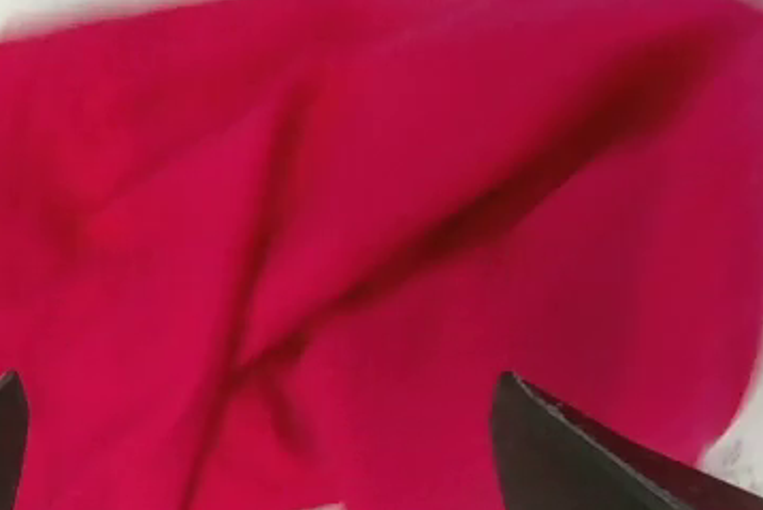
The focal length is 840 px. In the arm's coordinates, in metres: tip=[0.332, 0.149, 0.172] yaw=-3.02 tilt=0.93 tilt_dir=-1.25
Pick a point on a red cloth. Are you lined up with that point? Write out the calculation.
Red cloth: pixel (258, 233)
Spot straight below the gripper: (369, 358)
Error right in the image ≈ -0.038 m
Error up in the image ≈ 0.044 m
Image right, in the arm's axes = (cos(yaw), sin(yaw)) = (cos(-3.02), sin(-3.02)) = (-0.993, -0.121)
Image up, in the arm's axes = (-sin(yaw), cos(yaw)) = (0.121, -0.993)
Move = error right · image right + error up · image up = -0.038 · (-0.993, -0.121) + 0.044 · (0.121, -0.993) = (0.043, -0.039) m
New position = tip + move = (0.332, 0.149) + (0.043, -0.039) = (0.375, 0.110) m
Distance to move = √(0.043² + (-0.039)²) = 0.058 m
Lined up (within 0.02 m)? 0.058 ≥ 0.02, so no
